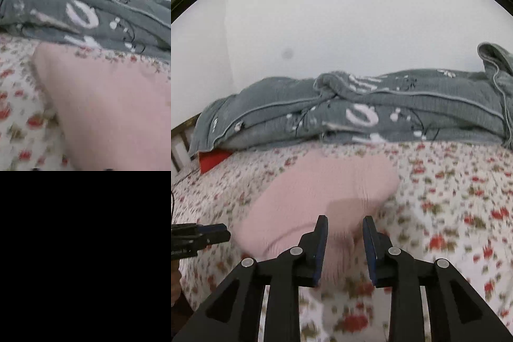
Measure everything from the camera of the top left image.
Operator: Check whether the distance from the camera to point <80, 145> is below 30 cm. (yes/no)
Robot: yes
Operator: Give the depth of point <94, 47> relative to the camera.
Robot: 48.1 cm
Operator: which one closer to camera, point <97, 150> or point <20, 65>?
Robot: point <97, 150>
Operator: What is the distance between the camera and point <22, 8>?
Robot: 38.1 cm
